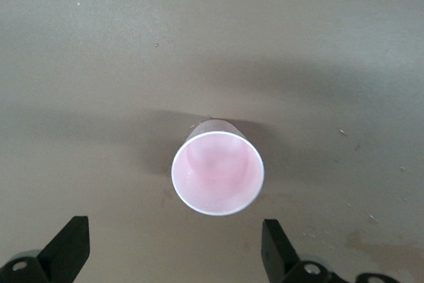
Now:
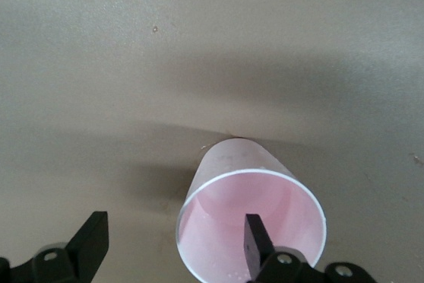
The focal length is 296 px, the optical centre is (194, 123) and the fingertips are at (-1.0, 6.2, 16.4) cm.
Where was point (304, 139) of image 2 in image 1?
[263, 119]
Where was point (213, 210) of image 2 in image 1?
[196, 166]
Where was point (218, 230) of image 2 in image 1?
[202, 183]
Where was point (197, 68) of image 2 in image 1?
[186, 71]
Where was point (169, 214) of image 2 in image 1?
[169, 176]
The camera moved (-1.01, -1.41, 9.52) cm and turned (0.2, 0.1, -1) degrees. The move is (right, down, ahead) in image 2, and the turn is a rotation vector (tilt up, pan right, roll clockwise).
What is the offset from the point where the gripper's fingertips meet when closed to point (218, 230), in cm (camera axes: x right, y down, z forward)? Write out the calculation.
Match in image 1: (202, 183)
Lens distortion: small
Without the rotation = (202, 183) rotated by (-0.2, -0.1, 1) degrees = (200, 184)
Shift in y = 184 - 230 = -46 px
Pixels from centre = 184 - 123 = 61 px
Depth = (focal length * move down - pixels from centre * move ahead) / shift = (296 * (-1.41) - 61 * 9.52) / (-46) = (-417.36 - 580.72) / (-46) = -998.08 / (-46) = 21.7 cm
Right of the camera = (x - centre x) * depth / focal length = (218 - 194) * 21.7 / 296 = 1.8 cm
Down from the camera = (y - centre y) * depth / focal length = (230 - 123) * 21.7 / 296 = 7.8 cm
Offset = (right, down, depth) - fingertips = (1.8, 7.8, 21.7) - (-1.0, 6.2, 16.4) = (2.8, 1.6, 5.3) cm
Is that point where the fingertips would close? no
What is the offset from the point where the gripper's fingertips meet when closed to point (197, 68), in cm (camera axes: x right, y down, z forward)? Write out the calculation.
Match in image 1: (186, 71)
Lens distortion: small
Without the rotation = (186, 71) rotated by (-0.2, -0.1, 1) degrees = (186, 72)
Shift in x = 186 - 197 = -11 px
Pixels from centre = 186 - 194 = -8 px
Depth = (focal length * move right - pixels from centre * move ahead) / shift = (296 * (-1.01) - (-8) * 9.52) / (-11) = (-298.96 - (-76.16)) / (-11) = -222.8 / (-11) = 20.3 cm
Right of the camera = (x - centre x) * depth / focal length = (197 - 194) * 20.3 / 296 = 0.2 cm
Down from the camera = (y - centre y) * depth / focal length = (68 - 123) * 20.3 / 296 = -3.8 cm
Offset = (right, down, depth) - fingertips = (0.2, -3.8, 20.3) - (-1.0, 6.2, 16.4) = (1.2, -10.0, 3.9) cm
Is that point where the fingertips would close? no
